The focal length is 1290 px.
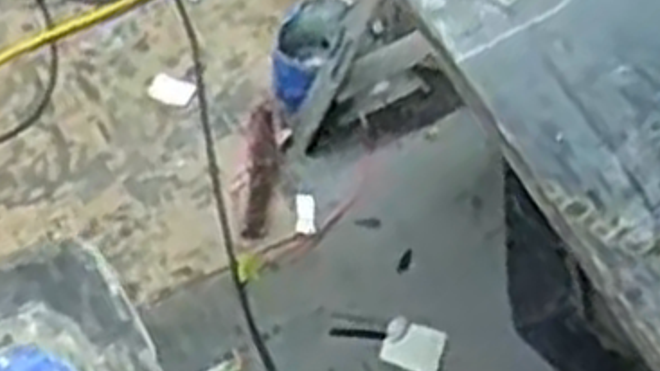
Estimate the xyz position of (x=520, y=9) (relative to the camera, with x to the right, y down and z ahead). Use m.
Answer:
(0.094, -0.087, 0.646)

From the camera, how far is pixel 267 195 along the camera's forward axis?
1.534 meters

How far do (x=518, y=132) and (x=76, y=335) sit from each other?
225mm

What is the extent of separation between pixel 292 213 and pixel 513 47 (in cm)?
93.0

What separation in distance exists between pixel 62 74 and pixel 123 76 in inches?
3.13

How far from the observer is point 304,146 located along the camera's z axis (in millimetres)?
1590

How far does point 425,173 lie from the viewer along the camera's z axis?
1.591m

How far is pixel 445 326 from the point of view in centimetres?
152.6

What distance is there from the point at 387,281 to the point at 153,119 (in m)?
0.355

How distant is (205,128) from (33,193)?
0.748ft

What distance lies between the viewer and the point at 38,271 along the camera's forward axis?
24.07 inches

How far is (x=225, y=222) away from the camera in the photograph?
1533mm

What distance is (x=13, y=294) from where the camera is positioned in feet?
1.963

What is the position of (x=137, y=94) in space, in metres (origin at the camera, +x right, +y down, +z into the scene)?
(-0.245, -0.116, 1.631)

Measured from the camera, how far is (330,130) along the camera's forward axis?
1.638 metres

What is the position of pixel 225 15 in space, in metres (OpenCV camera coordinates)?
(-0.139, -0.226, 1.707)

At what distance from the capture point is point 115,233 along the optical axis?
1533 millimetres

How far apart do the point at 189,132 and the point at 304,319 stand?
0.929 feet
